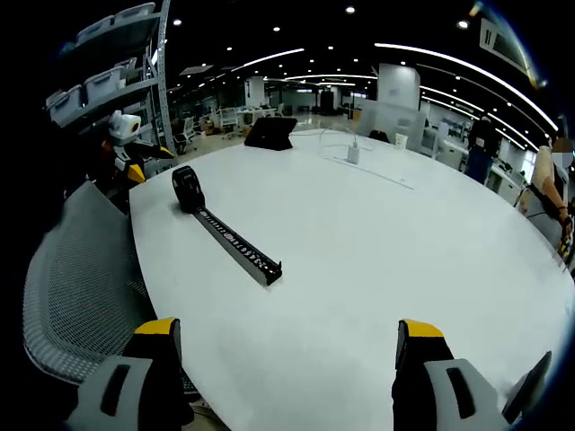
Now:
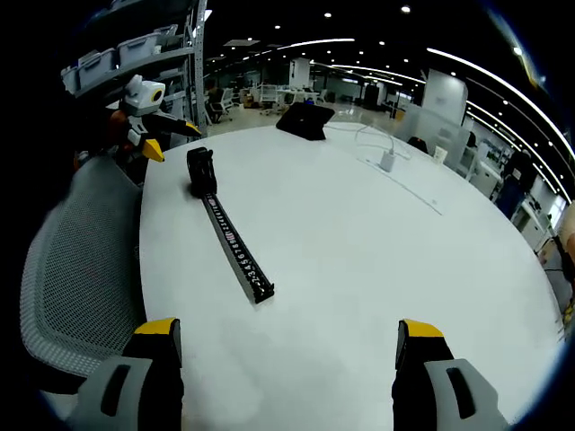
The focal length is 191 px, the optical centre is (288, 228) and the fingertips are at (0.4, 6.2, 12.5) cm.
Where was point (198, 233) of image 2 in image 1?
[195, 242]
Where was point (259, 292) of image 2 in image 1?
[269, 273]
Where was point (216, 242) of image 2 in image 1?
[216, 245]
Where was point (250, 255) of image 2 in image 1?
[252, 246]
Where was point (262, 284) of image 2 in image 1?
[270, 267]
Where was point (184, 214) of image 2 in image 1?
[178, 229]
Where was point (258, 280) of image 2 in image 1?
[265, 264]
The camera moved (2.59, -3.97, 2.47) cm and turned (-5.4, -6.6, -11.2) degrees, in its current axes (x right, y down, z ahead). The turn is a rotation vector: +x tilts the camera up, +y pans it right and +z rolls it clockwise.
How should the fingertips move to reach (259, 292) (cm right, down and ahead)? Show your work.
Same point in image 1: (269, 273)
Lens distortion: small
With the camera's turn undone = (269, 273) rotated by (5.4, 6.6, 11.2) degrees = (285, 252)
Shift in y = 252 - 292 = -40 px
Pixels from centre = 252 - 228 = 24 px
Depth = (focal length · move down - pixels from centre · move ahead) / shift = (191 · (-3.97) - 24 · 2.47) / (-40) = (-758.27 - 59.28) / (-40) = -817.55 / (-40) = 20.4 cm
Right of the camera ≈ -3.3 cm
Down from the camera ≈ 7.2 cm
Offset = (right, down, depth) - fingertips = (-3.3, 7.2, 20.4) - (0.4, 6.2, 12.5) = (-3.7, 1.0, 7.9) cm
If I closed now, would that point be between the fingertips? no
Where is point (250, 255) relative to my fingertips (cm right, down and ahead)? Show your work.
Same point in image 1: (252, 246)
Lens distortion: small
With the camera's turn undone = (252, 246) rotated by (5.4, 6.6, 11.2) degrees = (273, 223)
Shift in y = 223 - 255 = -32 px
Pixels from centre = 223 - 228 = -5 px
Depth = (focal length · move down - pixels from centre · move ahead) / shift = (191 · (-3.97) - (-5) · 2.47) / (-32) = (-758.27 - (-12.35)) / (-32) = -745.92 / (-32) = 23.3 cm
Right of the camera ≈ -4.8 cm
Down from the camera ≈ 3.4 cm
Offset = (right, down, depth) - fingertips = (-4.8, 3.4, 23.3) - (0.4, 6.2, 12.5) = (-5.2, -2.8, 10.8) cm
If I closed now, would that point be between the fingertips? no
